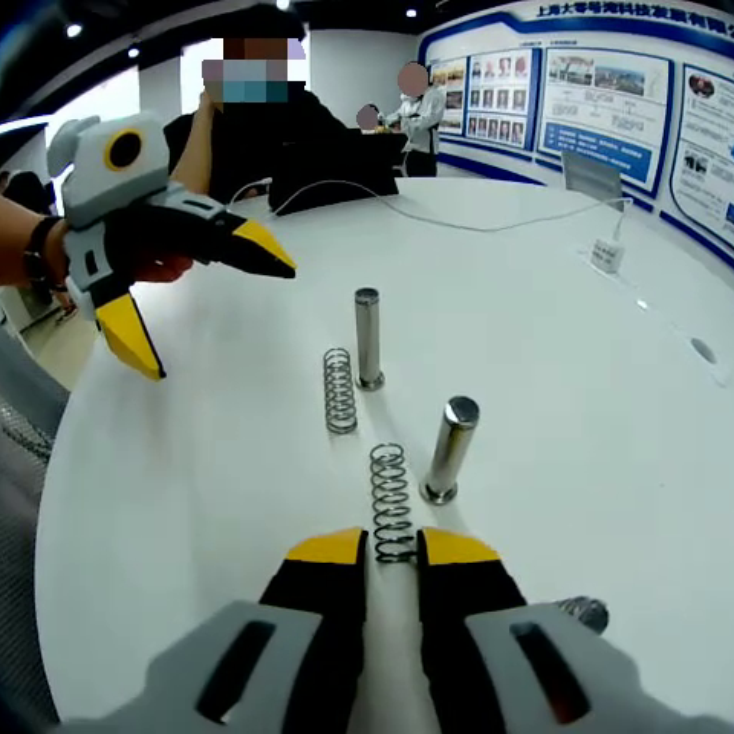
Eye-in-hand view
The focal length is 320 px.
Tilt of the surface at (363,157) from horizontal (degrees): 72
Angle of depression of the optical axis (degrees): 43
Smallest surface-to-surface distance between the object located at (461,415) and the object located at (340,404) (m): 0.045
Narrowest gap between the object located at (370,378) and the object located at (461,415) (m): 0.064
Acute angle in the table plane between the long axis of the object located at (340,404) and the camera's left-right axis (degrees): 85
